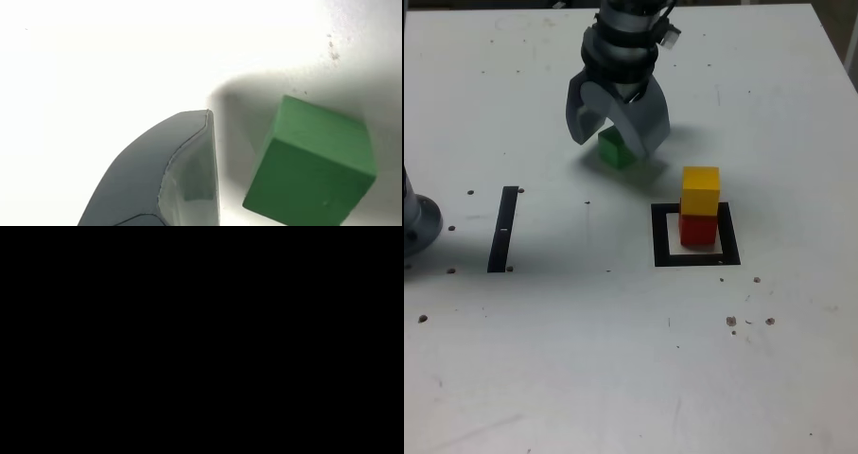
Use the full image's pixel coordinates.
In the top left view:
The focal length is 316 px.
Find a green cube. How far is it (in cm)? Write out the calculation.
Pixel: (313, 167)
Endpoints: (264, 149), (367, 191)
Apparent size = sqrt((367 - 264)^2 + (191 - 149)^2) = 111 px
Real size: about 4.0 cm
Depth = focal length * real size / apparent size = 316 * 4.0 / 111 = 11.4 cm
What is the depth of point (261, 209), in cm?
13.6
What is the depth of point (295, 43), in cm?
13.3
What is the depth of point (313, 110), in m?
0.139
